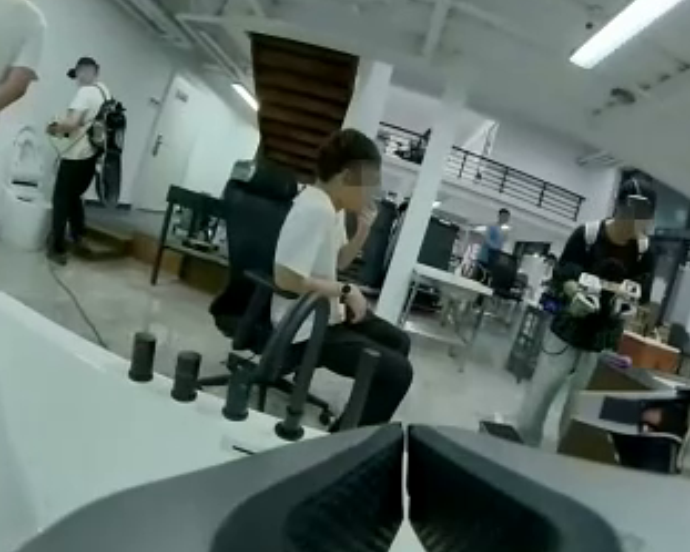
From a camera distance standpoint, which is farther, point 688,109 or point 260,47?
point 260,47

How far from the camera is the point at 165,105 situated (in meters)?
4.304

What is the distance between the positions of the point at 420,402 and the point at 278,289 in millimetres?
1463

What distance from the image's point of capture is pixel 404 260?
305.6 centimetres

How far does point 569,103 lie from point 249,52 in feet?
12.557

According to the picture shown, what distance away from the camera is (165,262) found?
10.839 ft

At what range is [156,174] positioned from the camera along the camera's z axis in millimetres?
4747

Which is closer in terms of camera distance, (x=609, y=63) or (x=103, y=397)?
(x=103, y=397)

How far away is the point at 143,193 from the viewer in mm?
4625

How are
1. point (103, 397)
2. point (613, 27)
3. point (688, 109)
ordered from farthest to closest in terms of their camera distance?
point (688, 109) → point (613, 27) → point (103, 397)

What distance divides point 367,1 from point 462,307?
3131 millimetres

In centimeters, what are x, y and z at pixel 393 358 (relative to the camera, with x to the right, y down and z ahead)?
(18.7, 32.5, 128.8)

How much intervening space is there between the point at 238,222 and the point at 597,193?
7787 mm

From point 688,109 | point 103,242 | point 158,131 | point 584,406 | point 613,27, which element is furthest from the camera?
point 158,131

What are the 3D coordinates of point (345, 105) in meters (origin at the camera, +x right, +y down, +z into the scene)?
(-0.044, -2.163, 3.969)

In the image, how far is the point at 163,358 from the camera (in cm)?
184.6

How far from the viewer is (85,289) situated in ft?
7.675

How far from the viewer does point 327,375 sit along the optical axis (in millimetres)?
2174

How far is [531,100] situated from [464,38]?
0.961m

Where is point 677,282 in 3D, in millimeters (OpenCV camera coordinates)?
(6536, 205, 4729)

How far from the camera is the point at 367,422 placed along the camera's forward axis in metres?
1.336

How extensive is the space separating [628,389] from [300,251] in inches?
50.02

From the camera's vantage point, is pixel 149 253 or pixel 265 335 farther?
pixel 149 253
